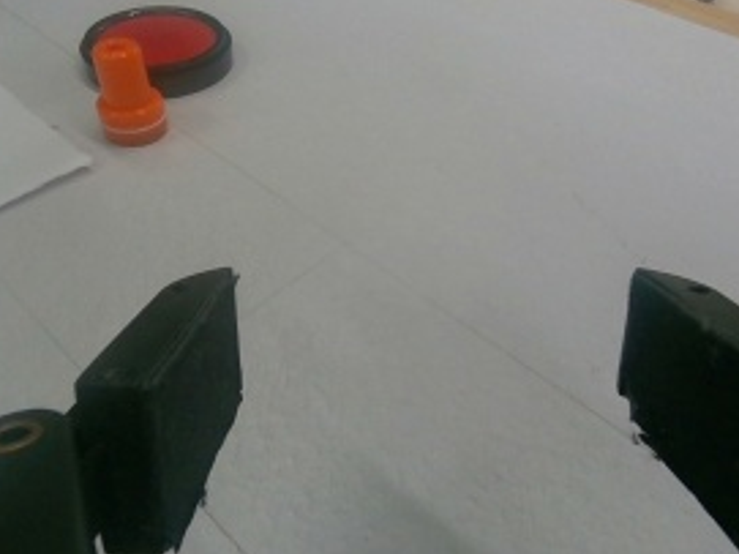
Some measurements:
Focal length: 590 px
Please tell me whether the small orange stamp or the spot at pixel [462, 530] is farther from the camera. small orange stamp
